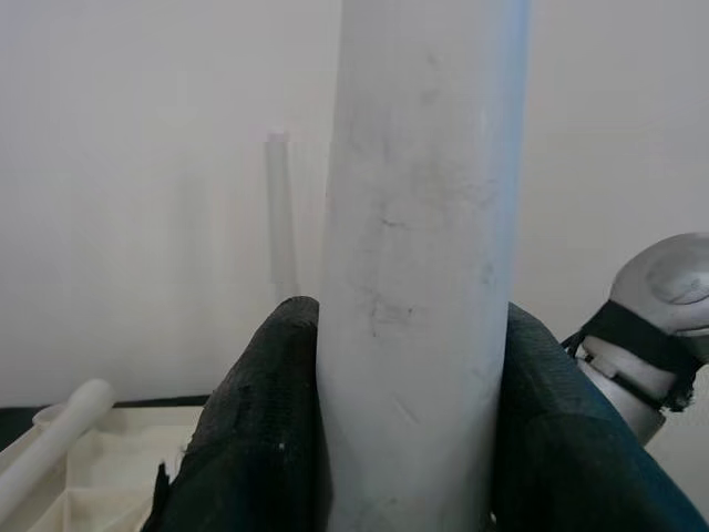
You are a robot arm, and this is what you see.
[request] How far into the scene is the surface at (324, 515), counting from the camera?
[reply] about 7 centimeters
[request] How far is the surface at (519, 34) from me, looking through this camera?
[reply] about 6 centimeters
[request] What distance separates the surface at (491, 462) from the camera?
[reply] about 7 centimeters
